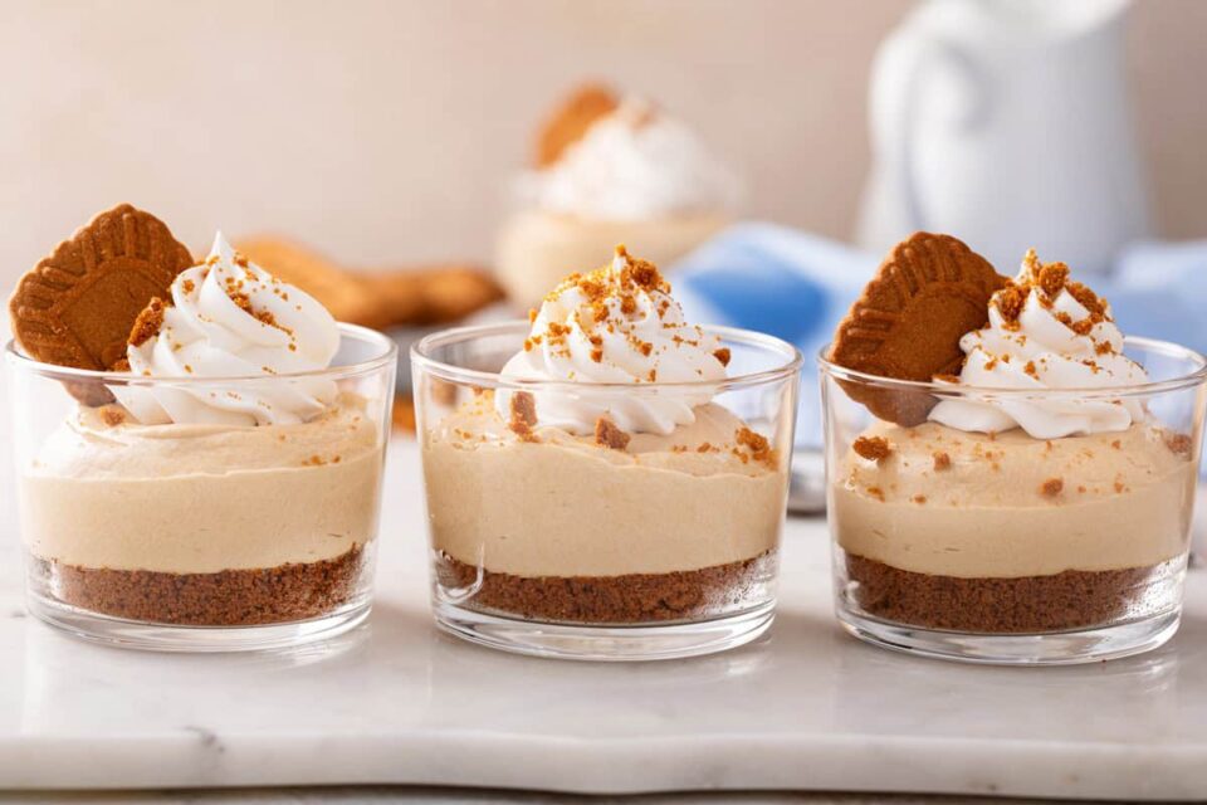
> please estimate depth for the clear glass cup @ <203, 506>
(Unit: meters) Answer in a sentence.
The clear glass cup @ <203, 506> is at a depth of 0.586 meters.
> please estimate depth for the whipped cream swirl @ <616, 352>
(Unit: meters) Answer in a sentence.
The whipped cream swirl @ <616, 352> is at a depth of 0.595 meters.
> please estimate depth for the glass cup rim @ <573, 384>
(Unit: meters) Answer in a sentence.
The glass cup rim @ <573, 384> is at a depth of 0.579 meters.
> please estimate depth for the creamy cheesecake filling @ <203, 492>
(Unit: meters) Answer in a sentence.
The creamy cheesecake filling @ <203, 492> is at a depth of 0.585 meters.
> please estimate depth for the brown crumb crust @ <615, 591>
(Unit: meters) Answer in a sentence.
The brown crumb crust @ <615, 591> is at a depth of 0.590 meters.
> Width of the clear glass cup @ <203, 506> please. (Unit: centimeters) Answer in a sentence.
From the image, the width of the clear glass cup @ <203, 506> is estimated at 7.9 centimeters.
